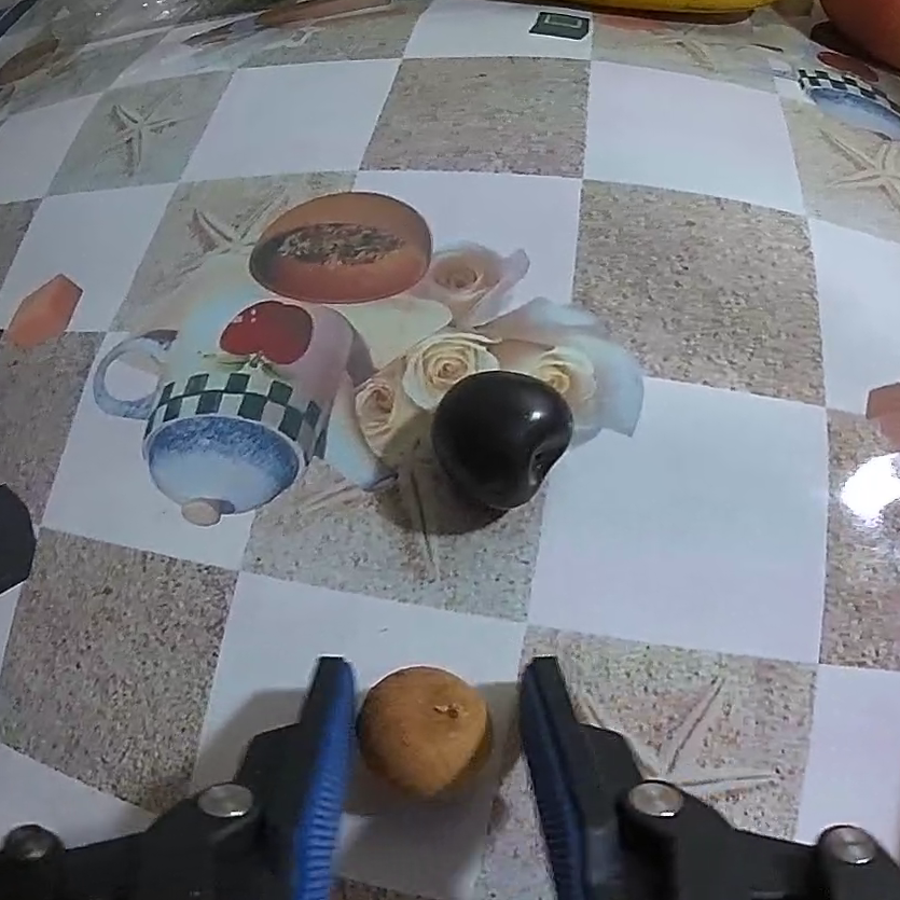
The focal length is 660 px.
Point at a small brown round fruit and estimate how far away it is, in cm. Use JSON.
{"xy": [424, 727], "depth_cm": 11.1}
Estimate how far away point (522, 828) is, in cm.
12.3
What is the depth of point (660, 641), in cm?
13.1
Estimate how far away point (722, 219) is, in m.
0.158
